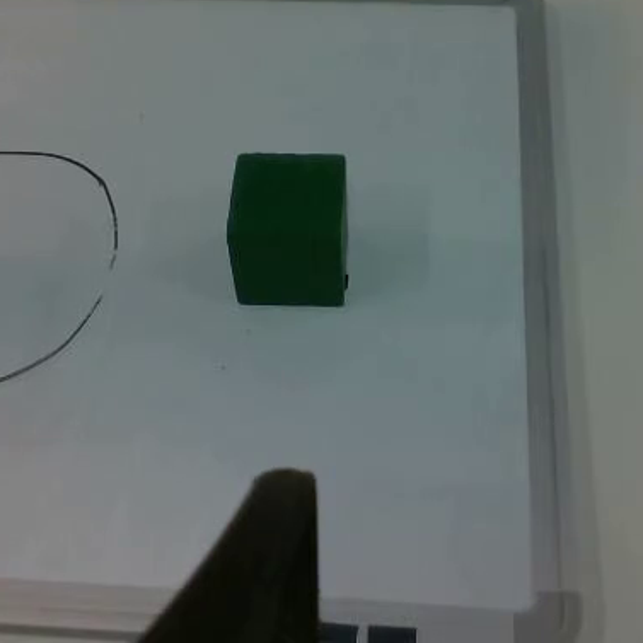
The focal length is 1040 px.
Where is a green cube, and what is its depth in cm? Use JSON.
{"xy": [290, 232], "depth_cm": 42.8}
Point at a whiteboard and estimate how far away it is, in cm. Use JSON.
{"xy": [534, 253], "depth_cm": 48.5}
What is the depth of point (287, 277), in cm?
45.2
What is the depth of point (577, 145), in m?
0.53
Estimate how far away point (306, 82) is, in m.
0.57
